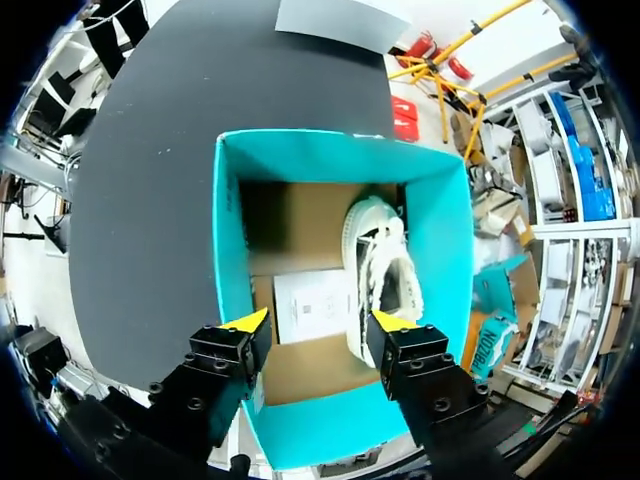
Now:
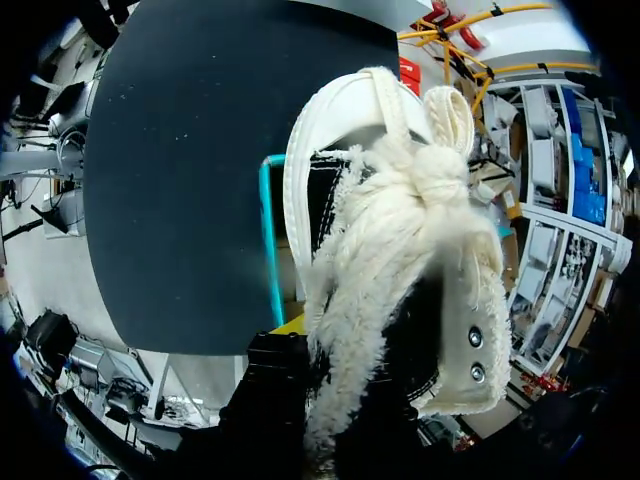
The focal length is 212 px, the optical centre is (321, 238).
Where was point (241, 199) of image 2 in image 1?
hidden
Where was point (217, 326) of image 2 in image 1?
hidden
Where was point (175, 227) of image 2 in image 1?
[150, 246]
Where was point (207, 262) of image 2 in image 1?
[180, 290]
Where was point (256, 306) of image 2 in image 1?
hidden
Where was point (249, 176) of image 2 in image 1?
hidden
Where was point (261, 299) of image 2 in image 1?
hidden
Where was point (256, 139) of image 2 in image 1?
hidden
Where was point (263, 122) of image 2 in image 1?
hidden
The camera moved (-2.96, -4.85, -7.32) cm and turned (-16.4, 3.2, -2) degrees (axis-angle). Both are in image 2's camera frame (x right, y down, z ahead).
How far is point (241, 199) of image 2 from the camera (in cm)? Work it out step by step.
Match in image 1: hidden, so can't triangulate
Depth ≈ 33.4 cm
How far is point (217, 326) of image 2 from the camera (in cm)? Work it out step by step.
Match in image 1: hidden, so can't triangulate
Depth ≈ 37.7 cm
